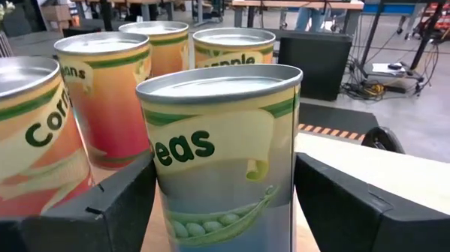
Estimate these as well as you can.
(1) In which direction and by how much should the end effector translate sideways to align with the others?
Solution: 3.3 inches left
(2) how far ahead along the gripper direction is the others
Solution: about 3.2 inches
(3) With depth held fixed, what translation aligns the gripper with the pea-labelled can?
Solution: 0.2 inches left, 0.5 inches up
